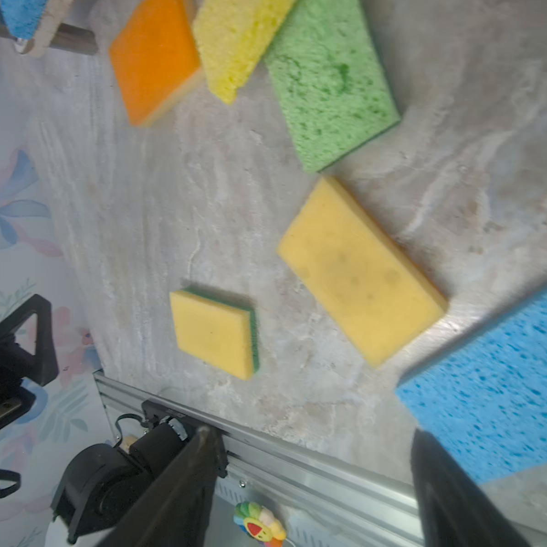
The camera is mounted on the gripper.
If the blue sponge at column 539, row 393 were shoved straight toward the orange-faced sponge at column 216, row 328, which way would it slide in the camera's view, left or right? Left
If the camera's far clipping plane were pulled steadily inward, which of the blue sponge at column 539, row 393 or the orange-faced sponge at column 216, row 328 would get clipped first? The orange-faced sponge
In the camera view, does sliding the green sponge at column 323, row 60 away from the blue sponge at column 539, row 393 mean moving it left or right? Left
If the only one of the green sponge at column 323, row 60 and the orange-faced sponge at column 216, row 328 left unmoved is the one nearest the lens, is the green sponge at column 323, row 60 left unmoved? Yes
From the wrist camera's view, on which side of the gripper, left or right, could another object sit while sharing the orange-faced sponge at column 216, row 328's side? Left
